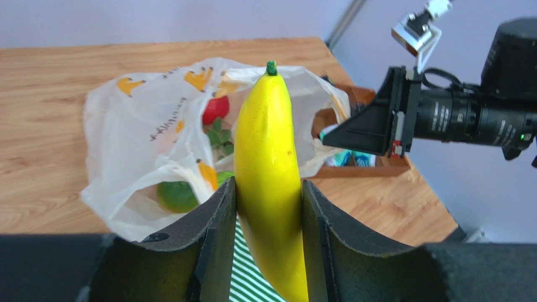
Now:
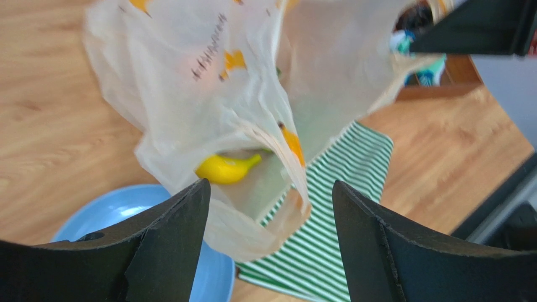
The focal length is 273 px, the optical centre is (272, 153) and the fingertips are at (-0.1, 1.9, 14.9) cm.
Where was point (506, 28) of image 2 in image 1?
[379, 136]
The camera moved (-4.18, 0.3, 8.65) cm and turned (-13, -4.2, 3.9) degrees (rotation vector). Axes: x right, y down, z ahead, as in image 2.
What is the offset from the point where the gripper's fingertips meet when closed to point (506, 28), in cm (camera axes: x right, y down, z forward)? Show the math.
Match in image 1: (379, 136)
Lens distortion: small
With the camera's turn undone = (379, 136) rotated by (13, 4.2, -3.9) degrees = (405, 61)
Shift in x = 405 - 506 = -101 px
Pixels from centre = 405 - 272 = 133 px
Depth = (focal length * move right - pixels from centre * move ahead) / shift = (273 * (-4.18) - 133 * 8.65) / (-101) = (-1141.14 - 1150.45) / (-101) = -2291.59 / (-101) = 22.7 cm
Right of the camera ≈ 19.7 cm
Down from the camera ≈ -10.5 cm
Offset = (right, down, depth) - fingertips = (19.7, -10.5, 22.7) - (-0.1, 1.9, 14.9) = (19.8, -12.4, 7.8) cm
Between the fingers? no
